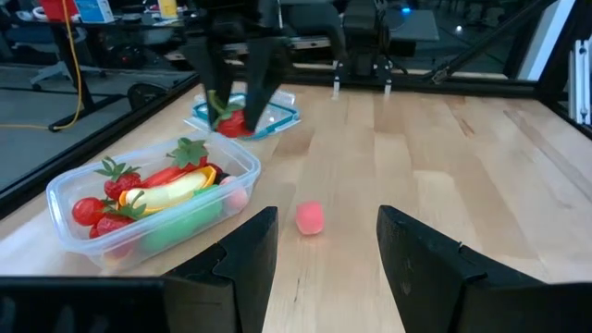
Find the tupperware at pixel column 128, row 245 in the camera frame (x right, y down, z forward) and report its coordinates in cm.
(-13.3, 5.9, 23.1)
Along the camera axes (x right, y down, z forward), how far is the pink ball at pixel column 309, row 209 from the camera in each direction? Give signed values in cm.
(1.0, 3.8, 28.4)
